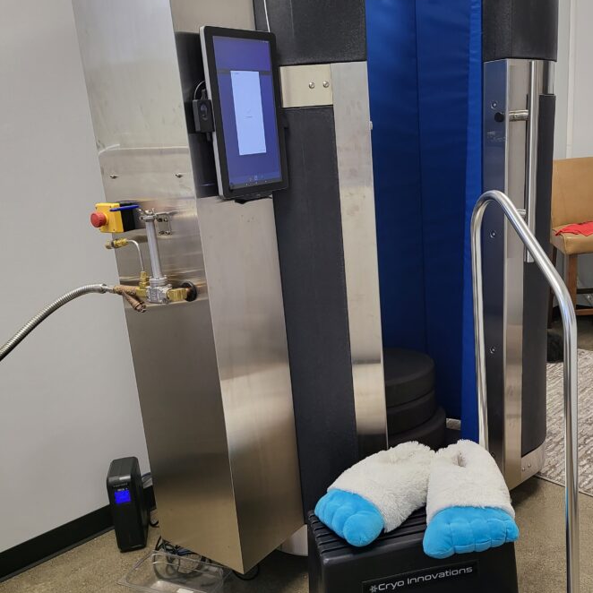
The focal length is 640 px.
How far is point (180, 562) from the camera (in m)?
2.03
